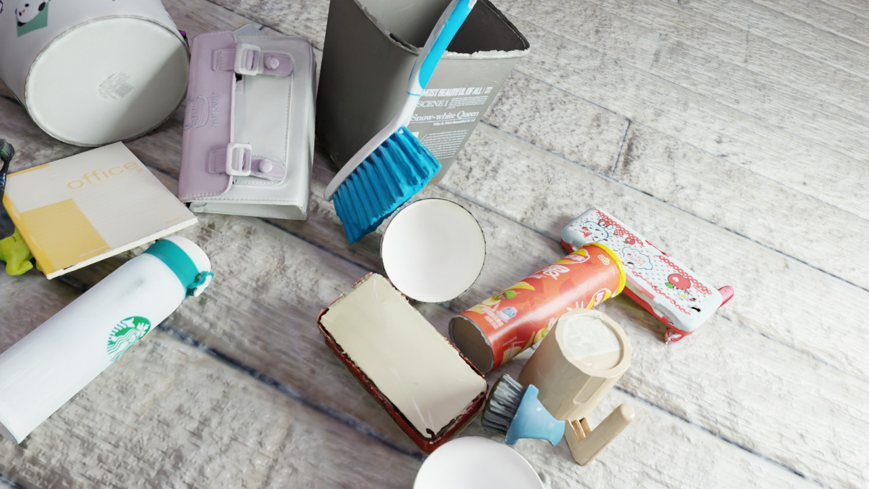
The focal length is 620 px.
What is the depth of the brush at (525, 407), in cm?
56.7
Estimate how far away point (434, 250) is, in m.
0.670
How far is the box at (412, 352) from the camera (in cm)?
59.9
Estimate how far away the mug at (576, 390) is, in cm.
61.8
